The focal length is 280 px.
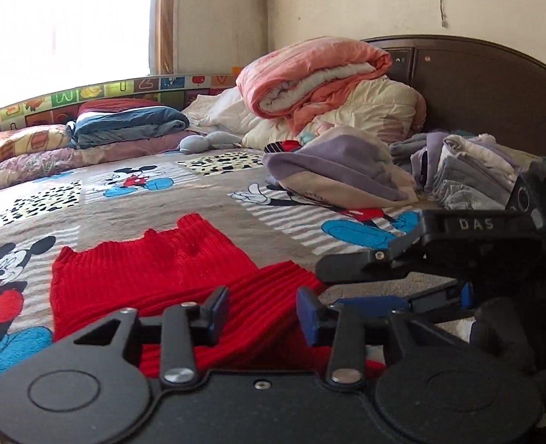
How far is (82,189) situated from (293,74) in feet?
2.60

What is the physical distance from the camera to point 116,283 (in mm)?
271

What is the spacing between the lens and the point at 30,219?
0.46 meters

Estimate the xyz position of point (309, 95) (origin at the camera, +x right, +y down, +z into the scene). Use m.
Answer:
(0.135, -0.458, 0.950)

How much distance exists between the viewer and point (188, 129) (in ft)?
4.17

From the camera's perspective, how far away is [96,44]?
1264 mm

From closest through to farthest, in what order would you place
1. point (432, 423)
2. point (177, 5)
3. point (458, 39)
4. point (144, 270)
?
point (432, 423)
point (144, 270)
point (458, 39)
point (177, 5)

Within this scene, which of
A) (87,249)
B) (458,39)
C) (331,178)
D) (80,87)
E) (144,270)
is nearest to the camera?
(144,270)

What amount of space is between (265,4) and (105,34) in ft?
3.88

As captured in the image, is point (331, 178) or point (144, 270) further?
point (331, 178)

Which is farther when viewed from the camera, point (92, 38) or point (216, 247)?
point (92, 38)

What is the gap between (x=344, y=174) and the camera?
0.53 metres

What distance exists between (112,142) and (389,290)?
48.87 inches

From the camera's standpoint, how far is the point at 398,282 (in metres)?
0.30

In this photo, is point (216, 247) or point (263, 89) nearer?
point (216, 247)

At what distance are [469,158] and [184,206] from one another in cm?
60.2

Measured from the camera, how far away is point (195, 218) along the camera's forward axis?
0.41m

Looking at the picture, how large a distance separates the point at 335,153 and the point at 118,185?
1.849 ft

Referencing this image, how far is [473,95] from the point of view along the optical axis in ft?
2.56

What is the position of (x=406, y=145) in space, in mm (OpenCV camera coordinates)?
(360, -205, 681)

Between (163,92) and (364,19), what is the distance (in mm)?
1252

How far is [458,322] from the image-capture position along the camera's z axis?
234 millimetres

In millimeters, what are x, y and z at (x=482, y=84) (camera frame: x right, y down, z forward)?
(787, -514, 738)
